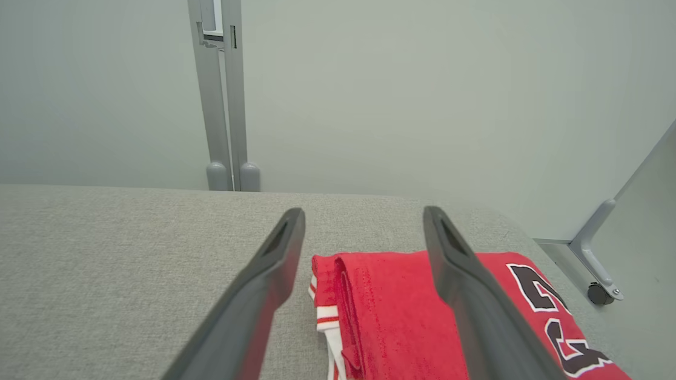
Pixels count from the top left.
Please estimate how far the point at column 523, row 16 lies from the folded red jersey near column 402, row 326.
[a] 61 centimeters [b] 31 centimeters
Answer: a
what depth is the point at column 257, row 101 at
[a] 136 centimeters [b] 57 centimeters [c] 88 centimeters [d] 210 centimeters
Answer: b
Not the pixel distance, the real one: how far is the point at column 257, row 101 from the point at column 623, row 270?
[a] 193 centimeters [b] 302 centimeters [c] 123 centimeters
Answer: c
how far away is the point at column 241, row 332 from the camera in this shot
[a] 5 centimeters [b] 7 centimeters
Answer: b
Camera-to-folded red jersey near column 402, row 326 range?
[a] 10 centimeters [b] 19 centimeters [c] 35 centimeters
Answer: b
What's the distance from my viewpoint to the point at column 623, row 270?
[a] 92 centimeters [b] 53 centimeters
Answer: a
Estimate the true distance between the point at column 305, row 3 and the point at column 395, row 334.
[a] 33 centimeters [b] 50 centimeters
Answer: b
Which one is more in the foreground, the point at column 117, row 194 or the point at column 523, row 16?
[a] the point at column 117, row 194 [b] the point at column 523, row 16
Answer: a
